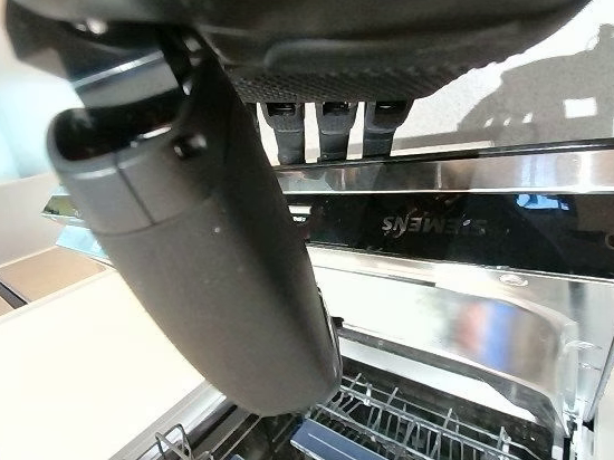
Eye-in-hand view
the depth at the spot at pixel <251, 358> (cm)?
7.5 cm

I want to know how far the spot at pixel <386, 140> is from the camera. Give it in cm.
17.2 cm

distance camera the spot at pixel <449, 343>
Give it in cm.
15.5 cm

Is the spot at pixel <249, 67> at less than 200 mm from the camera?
yes

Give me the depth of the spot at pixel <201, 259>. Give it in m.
0.060 m

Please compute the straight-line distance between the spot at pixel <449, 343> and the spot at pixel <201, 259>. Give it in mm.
136 mm

